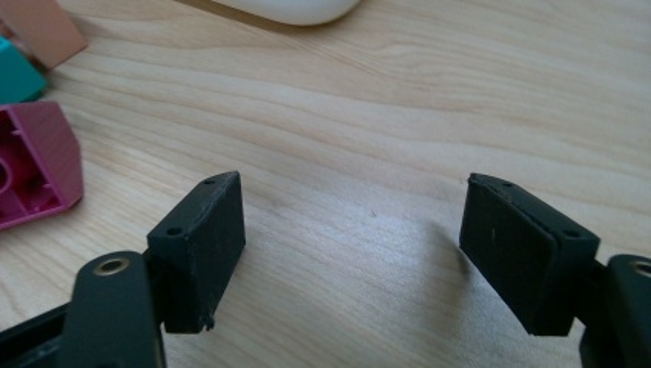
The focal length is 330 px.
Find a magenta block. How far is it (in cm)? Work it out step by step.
Position in the image: (34, 163)
Edge pixels: (42, 101), (42, 216)
Size in the image = 216 - 101 = 115 px
Real size: about 3.5 cm
Depth = focal length * real size / size in the image = 330 * 3.5 / 115 = 10.0 cm
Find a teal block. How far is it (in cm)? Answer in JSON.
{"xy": [17, 72], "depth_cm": 11.8}
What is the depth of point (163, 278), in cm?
6.2
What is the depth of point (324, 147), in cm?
12.3
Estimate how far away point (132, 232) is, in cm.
10.5
